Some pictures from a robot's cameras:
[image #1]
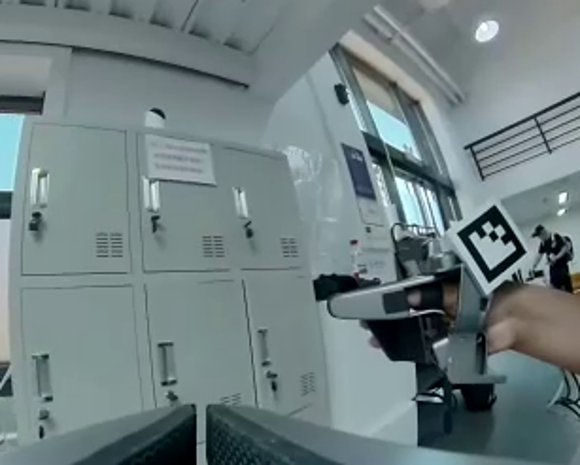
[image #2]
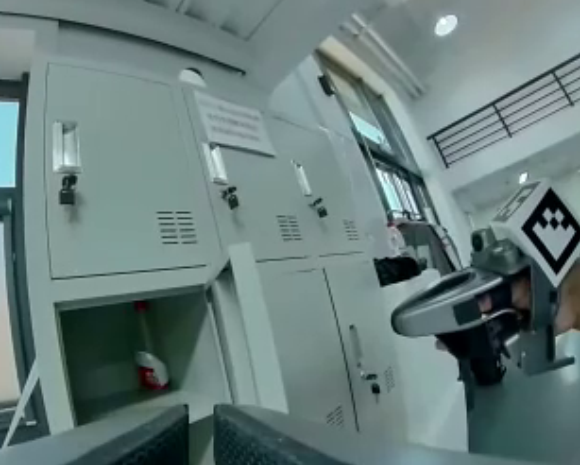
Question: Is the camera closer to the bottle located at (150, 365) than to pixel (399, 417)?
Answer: Yes

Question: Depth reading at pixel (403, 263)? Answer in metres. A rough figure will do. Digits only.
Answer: 1.0

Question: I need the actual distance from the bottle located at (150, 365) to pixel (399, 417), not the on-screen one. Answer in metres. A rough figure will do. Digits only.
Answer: 0.8

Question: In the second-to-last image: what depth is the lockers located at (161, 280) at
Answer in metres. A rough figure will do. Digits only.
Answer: 0.7

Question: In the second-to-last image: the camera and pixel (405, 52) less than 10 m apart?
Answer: Yes

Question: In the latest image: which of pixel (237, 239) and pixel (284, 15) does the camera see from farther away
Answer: pixel (284, 15)

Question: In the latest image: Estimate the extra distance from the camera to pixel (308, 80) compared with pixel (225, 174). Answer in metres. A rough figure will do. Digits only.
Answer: 2.0

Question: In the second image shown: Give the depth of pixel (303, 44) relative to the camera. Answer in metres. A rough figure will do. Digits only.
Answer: 1.7

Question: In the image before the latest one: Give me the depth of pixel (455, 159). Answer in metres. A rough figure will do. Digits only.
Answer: 5.7

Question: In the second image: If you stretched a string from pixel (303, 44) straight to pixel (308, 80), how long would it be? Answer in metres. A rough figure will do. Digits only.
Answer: 0.9

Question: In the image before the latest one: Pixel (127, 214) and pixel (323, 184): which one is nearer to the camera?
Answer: pixel (127, 214)

